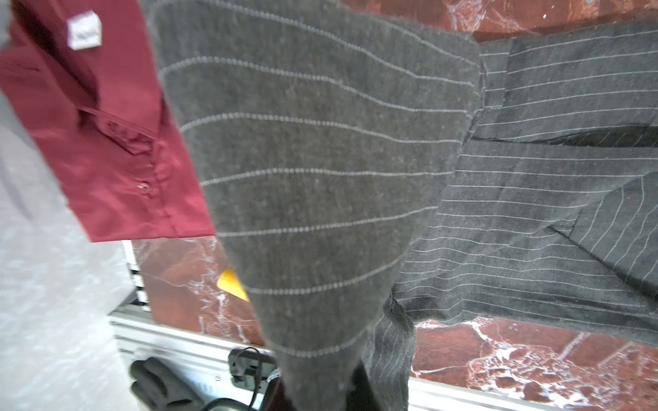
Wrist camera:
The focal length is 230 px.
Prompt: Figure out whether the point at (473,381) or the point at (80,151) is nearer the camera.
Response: The point at (80,151)

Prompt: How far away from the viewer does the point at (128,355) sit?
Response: ~41.5 centimetres

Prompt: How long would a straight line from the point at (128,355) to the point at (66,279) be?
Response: ~17.6 centimetres

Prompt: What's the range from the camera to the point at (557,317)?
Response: ~21.7 centimetres

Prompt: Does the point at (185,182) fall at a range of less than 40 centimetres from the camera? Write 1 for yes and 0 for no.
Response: 1

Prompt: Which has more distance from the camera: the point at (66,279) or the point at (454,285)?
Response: The point at (66,279)

